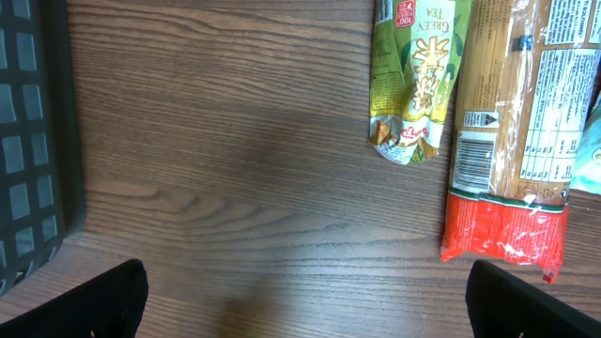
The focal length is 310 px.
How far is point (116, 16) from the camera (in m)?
0.263
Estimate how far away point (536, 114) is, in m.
0.192
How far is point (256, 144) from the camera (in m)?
0.272
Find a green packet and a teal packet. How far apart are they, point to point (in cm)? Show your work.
Green packet: pixel (420, 28), depth ~ 18.6 cm
Teal packet: pixel (587, 165), depth ~ 20.6 cm
Offset in the image plane ~ 14.9 cm
Depth offset = 20.6 - 18.6 = 2.0 cm
Total distance = sqrt(offset in the image plane**2 + depth offset**2) = sqrt(14.9**2 + 2.0**2) = 15.0 cm
